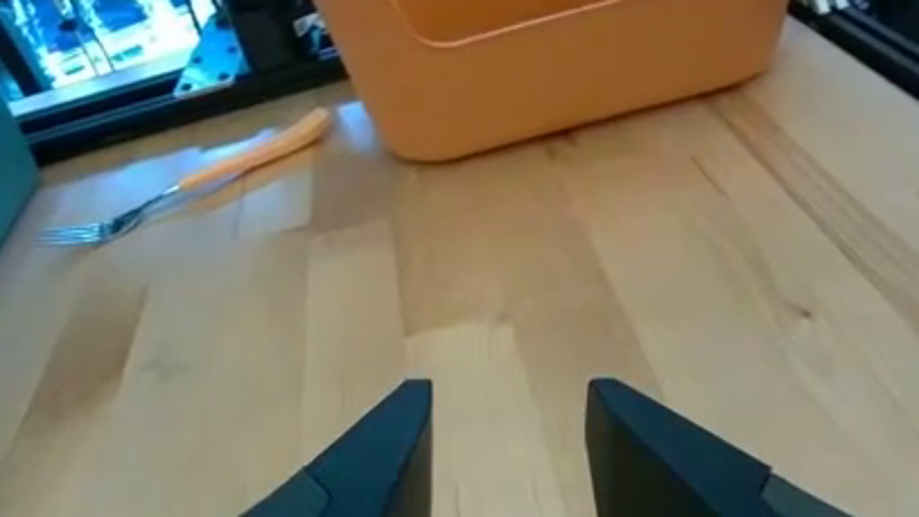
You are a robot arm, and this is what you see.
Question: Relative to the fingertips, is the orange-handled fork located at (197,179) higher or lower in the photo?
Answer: higher

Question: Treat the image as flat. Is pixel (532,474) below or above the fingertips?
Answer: below

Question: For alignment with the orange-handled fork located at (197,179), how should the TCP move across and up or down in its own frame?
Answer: left 17.1 cm, down 4.5 cm

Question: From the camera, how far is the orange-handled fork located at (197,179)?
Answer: approximately 48.0 cm

